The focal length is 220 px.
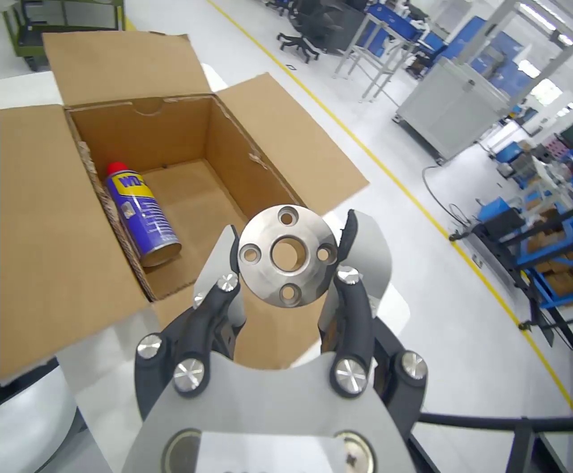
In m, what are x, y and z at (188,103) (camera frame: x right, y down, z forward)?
(-0.162, -0.221, 0.373)

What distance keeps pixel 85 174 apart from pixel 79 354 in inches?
9.78

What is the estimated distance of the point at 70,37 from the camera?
27.5 cm

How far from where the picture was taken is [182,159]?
46.8 cm

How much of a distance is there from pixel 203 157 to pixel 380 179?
185.1cm

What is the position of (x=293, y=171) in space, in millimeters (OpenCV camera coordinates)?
(23, -89, 344)

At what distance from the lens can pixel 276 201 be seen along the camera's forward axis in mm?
364

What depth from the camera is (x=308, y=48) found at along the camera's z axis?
8.775ft

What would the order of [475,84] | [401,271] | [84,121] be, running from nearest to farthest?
[84,121]
[401,271]
[475,84]

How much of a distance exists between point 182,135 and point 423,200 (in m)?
2.291

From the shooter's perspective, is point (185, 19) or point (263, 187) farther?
point (185, 19)

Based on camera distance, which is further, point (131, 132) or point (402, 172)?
point (402, 172)

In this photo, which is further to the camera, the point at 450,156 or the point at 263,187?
the point at 450,156

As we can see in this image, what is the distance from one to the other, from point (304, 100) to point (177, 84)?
7.129 ft

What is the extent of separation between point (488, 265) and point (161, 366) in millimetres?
2741

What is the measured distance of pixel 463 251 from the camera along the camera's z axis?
1.855m

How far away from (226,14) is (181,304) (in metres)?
3.864

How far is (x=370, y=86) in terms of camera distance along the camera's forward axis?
8.138ft

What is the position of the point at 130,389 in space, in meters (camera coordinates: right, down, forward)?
(-0.205, 0.224, 0.278)

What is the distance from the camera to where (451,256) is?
69.02 inches

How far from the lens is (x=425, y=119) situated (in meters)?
2.409

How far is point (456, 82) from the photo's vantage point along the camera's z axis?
2.034 metres

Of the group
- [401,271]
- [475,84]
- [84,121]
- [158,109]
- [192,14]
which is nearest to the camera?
[84,121]
